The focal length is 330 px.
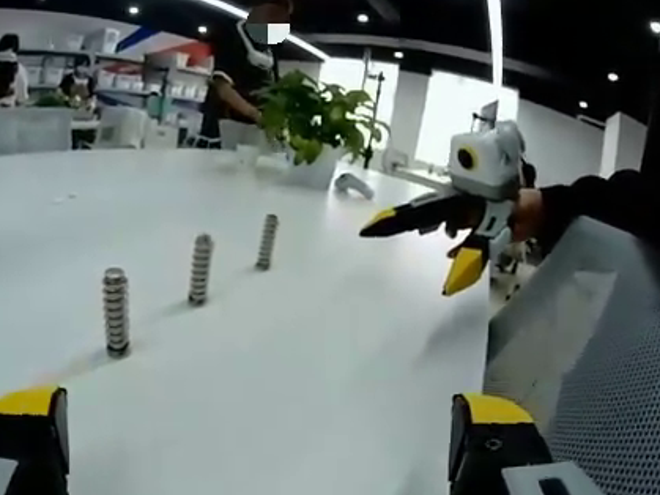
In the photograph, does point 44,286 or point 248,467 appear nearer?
point 248,467

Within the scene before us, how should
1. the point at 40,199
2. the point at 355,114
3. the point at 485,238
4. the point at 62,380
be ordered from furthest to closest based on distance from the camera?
the point at 355,114
the point at 40,199
the point at 485,238
the point at 62,380

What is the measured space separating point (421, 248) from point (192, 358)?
18.65 inches

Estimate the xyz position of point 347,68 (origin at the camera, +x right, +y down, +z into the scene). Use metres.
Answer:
(0.386, -2.906, 4.935)

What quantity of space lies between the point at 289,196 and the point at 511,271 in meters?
3.346

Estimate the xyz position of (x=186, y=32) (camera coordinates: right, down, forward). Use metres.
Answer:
(-1.972, -3.211, 3.859)

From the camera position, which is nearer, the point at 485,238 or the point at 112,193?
the point at 485,238

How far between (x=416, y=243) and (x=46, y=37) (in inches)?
197.68

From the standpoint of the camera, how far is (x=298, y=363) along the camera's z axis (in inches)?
8.74

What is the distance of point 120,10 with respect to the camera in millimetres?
3089

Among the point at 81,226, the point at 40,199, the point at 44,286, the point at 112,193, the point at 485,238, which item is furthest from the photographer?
the point at 112,193

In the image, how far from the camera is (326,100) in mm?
847

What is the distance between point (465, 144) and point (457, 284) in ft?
0.488

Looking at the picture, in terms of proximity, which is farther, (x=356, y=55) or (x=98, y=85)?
(x=356, y=55)

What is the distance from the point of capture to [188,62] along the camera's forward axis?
3938 millimetres

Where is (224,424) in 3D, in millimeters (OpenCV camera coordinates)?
(-53, 96, 154)

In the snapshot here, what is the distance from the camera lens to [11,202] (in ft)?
1.077

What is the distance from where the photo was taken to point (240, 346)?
222mm

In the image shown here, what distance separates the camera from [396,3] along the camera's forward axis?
3.293 meters

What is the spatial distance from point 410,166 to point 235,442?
15.297 feet

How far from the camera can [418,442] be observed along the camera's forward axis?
0.574ft

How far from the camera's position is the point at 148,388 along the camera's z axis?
0.158m

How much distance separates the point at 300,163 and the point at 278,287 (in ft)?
2.087
